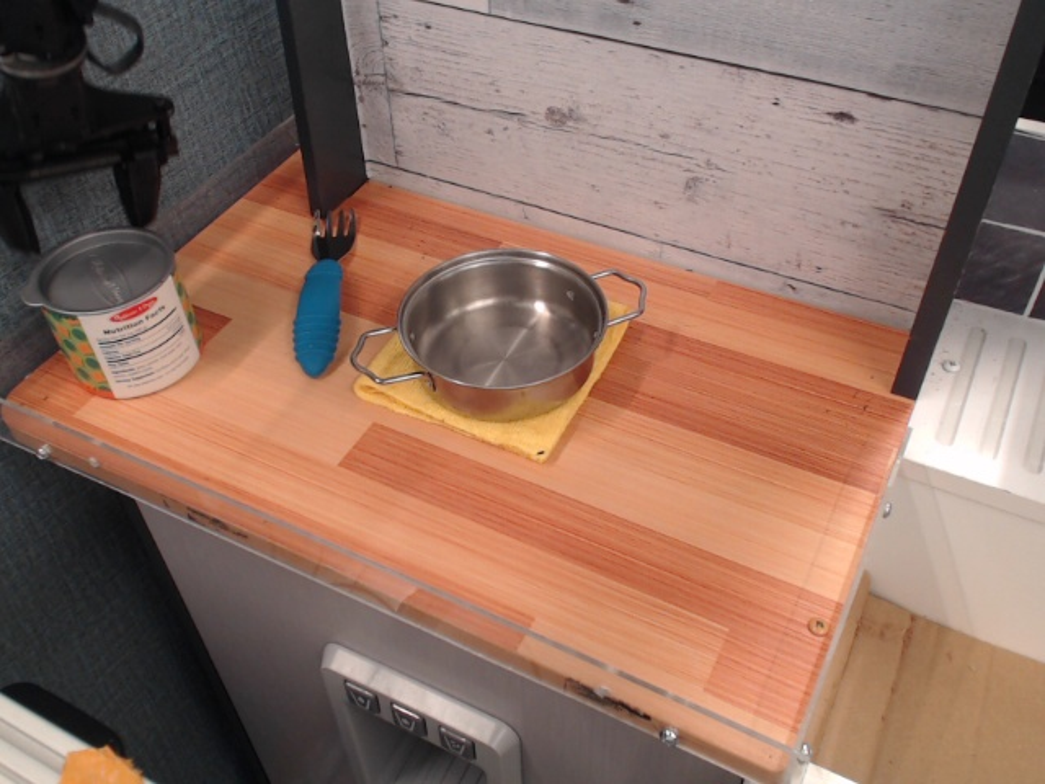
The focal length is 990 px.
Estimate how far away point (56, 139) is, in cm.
43.3
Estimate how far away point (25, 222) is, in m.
0.459
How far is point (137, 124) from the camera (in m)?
0.452
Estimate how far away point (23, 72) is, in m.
0.393
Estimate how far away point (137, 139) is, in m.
0.462
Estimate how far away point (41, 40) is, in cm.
38.8
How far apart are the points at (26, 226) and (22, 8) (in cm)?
11.6
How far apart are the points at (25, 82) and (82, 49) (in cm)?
2.7
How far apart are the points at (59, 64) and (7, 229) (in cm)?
9.6
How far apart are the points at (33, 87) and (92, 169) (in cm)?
6.1
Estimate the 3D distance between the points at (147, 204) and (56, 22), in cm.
11.5
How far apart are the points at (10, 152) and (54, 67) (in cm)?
5.3
